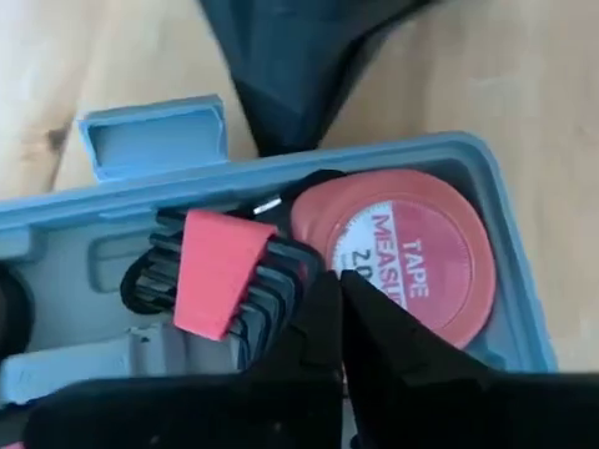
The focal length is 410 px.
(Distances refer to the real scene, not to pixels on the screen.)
Checking: how far is point 262,94 from point 156,260? No need to be exact. Reply in plain English.
The distance of point 262,94 from point 156,260 is about 0.06 meters.
What's the as-the-crow-flies distance from point 594,409 to point 211,176? No need to be exact. Reply in plain English.
Point 211,176 lies at a distance from point 594,409 of about 0.10 meters.
Point 594,409 or point 156,260: which one is nearer the camera? Reply in plain English.
The nearer to the camera, of point 594,409 and point 156,260, is point 594,409.
Is point 117,363 less than 0.06 meters from the camera?
no
